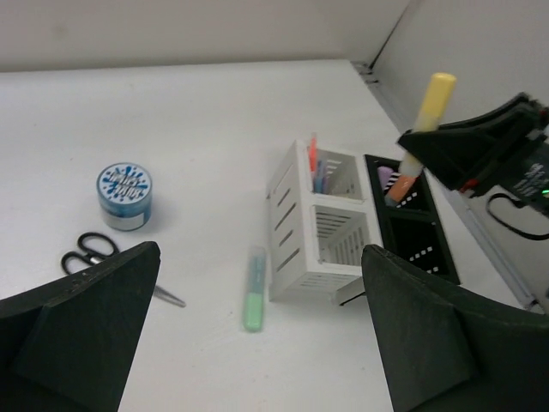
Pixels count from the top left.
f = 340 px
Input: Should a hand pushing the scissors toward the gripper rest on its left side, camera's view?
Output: yes
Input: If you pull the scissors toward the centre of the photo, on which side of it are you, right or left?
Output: right
